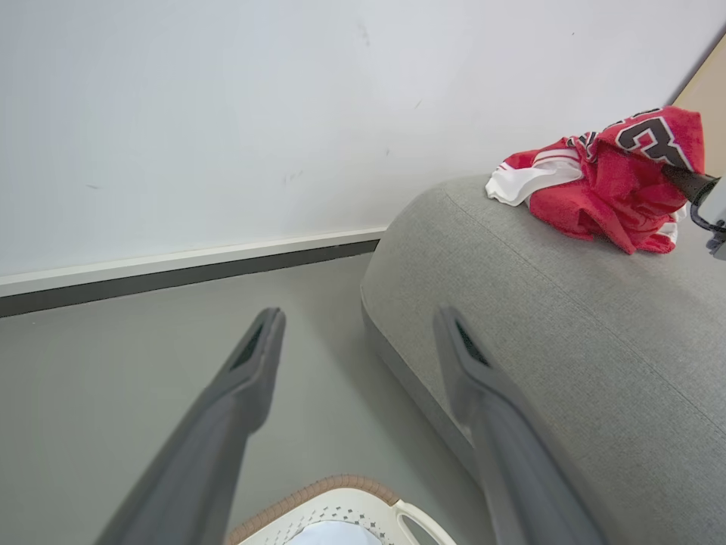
Of the red jersey located at <593, 190> and the surface at <178, 124>, the camera is farther from the surface at <178, 124>.
Between the surface at <457, 237> and the surface at <467, 404>, the object deeper in the scene is the surface at <457, 237>.
Compared with the surface at <134, 144>, the surface at <278, 300> is farther from the lens by 23.5cm.
From the camera's viewpoint, the closer of the surface at <24, 478> and the surface at <34, 393> is the surface at <24, 478>.
Taking depth into account, the surface at <457, 237> and the red jersey located at <593, 190> are 15.0cm apart.
